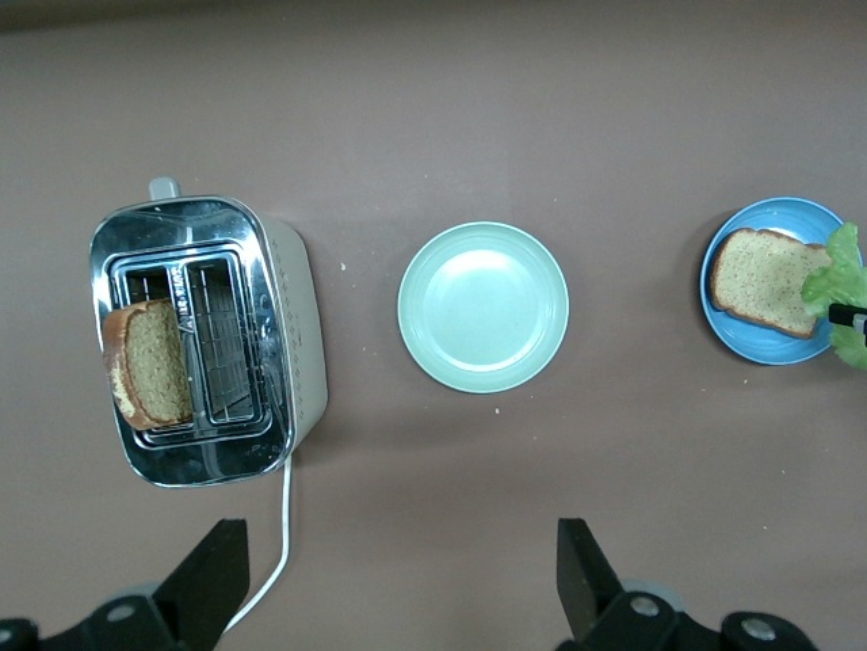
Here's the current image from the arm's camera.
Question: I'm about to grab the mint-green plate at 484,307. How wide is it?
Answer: approx. 19.9 cm

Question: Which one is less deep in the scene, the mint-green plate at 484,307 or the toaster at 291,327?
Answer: the toaster

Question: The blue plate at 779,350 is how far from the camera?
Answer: approx. 63.0 cm

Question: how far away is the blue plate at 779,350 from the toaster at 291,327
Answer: approx. 56.8 cm

